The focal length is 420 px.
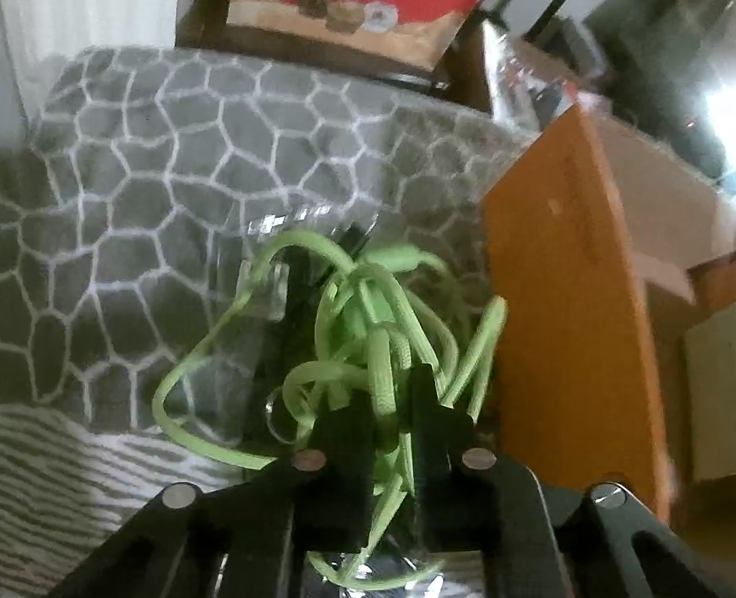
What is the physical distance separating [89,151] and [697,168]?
30.73 inches

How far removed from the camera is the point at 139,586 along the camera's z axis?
1.89 inches

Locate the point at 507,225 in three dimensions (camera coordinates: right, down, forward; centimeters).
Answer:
(7.7, -4.0, 22.2)

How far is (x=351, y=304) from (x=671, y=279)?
31.6 cm

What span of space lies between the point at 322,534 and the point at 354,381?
0.178ft

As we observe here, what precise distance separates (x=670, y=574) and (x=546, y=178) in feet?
0.601

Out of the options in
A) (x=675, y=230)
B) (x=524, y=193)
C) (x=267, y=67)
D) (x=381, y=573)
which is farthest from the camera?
(x=675, y=230)

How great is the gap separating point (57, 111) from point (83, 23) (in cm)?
12.3

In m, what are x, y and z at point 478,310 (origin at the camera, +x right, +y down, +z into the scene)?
(0.060, 0.007, 0.226)

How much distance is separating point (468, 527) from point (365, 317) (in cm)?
9.6

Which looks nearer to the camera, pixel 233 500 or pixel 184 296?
pixel 233 500

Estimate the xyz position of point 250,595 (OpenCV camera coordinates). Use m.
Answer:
(-0.018, 0.043, 0.049)

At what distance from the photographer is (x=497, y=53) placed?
57.1cm

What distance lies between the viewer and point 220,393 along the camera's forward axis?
0.170 m

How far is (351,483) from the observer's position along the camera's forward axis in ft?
0.258

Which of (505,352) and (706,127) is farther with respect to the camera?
(706,127)

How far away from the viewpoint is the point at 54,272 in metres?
0.158

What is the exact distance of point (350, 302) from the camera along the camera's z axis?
0.155 meters

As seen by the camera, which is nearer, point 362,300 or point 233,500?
point 233,500

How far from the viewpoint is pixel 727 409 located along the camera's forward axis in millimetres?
214

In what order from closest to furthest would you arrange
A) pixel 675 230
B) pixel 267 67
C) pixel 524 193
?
pixel 524 193 → pixel 267 67 → pixel 675 230

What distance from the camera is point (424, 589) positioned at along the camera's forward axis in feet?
0.530

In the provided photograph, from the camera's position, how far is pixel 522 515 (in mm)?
63
